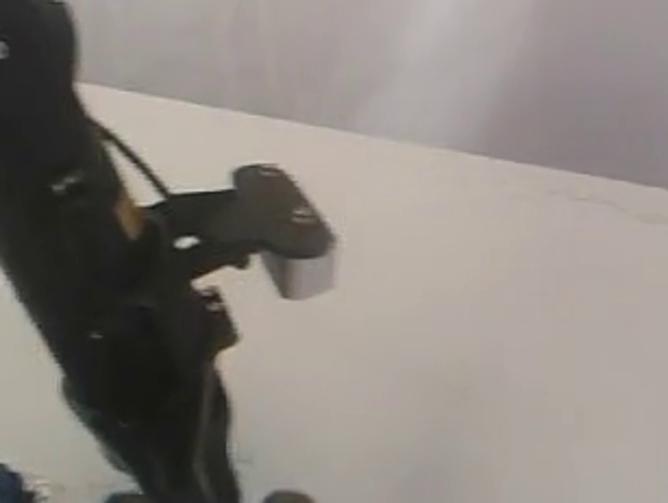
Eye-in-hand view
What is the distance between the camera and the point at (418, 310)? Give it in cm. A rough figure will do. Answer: 62 cm.
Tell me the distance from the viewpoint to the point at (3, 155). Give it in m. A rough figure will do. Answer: 0.34 m.
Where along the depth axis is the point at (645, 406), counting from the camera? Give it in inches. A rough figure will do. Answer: 22 in.
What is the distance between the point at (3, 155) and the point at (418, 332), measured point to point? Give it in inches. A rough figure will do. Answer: 12 in.
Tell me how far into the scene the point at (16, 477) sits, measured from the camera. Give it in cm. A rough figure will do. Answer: 48 cm.
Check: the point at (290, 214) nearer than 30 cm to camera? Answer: No.
